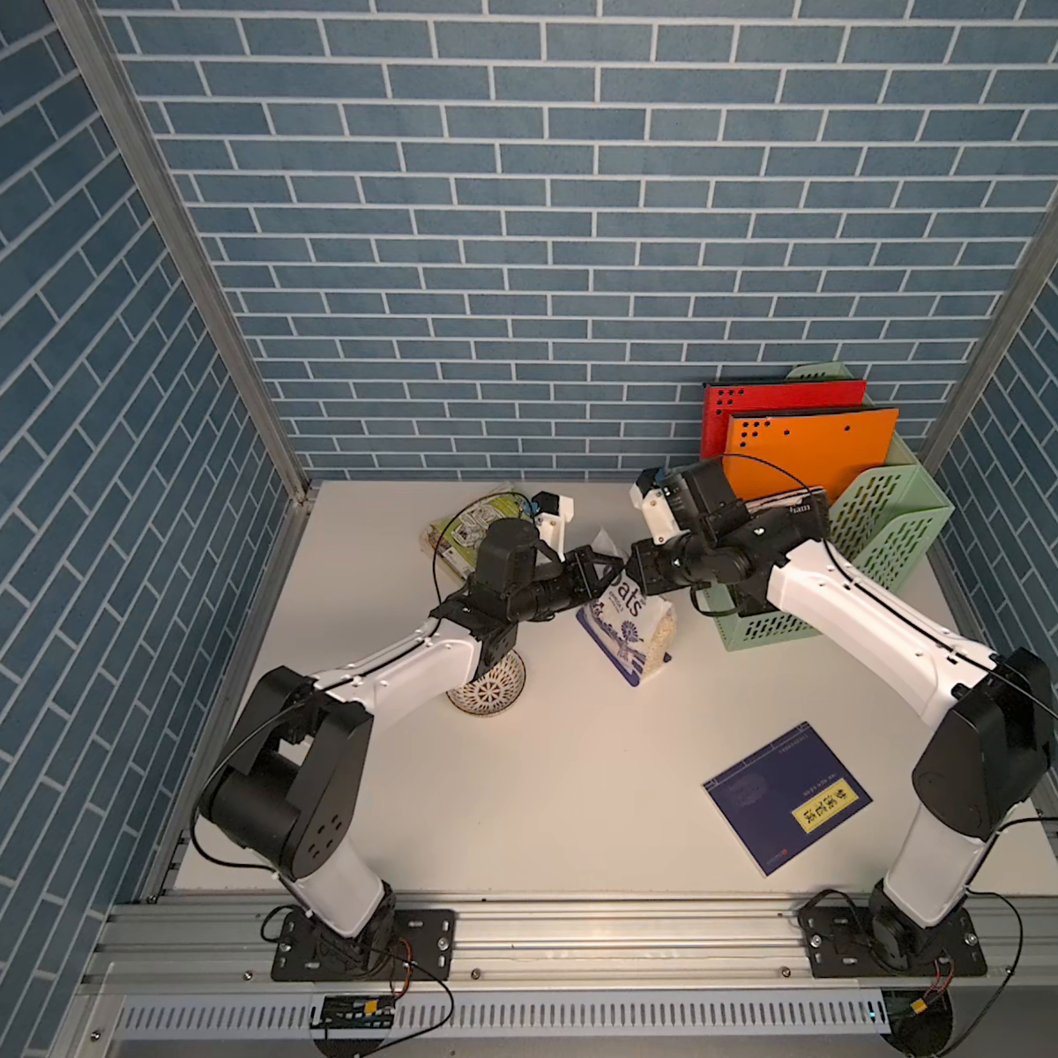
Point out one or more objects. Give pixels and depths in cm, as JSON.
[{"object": "aluminium base rail", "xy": [506, 948], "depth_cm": 76.2}]
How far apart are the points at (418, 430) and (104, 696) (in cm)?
62.4
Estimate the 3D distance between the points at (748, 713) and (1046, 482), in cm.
54.6
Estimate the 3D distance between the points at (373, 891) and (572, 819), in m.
0.283
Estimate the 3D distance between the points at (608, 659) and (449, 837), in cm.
33.0
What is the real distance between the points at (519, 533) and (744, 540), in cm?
23.7
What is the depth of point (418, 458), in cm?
122.7
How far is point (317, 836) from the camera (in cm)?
46.5
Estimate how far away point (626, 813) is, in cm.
85.4
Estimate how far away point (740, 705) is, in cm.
102.2
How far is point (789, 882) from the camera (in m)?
0.814
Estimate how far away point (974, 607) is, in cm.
111.2
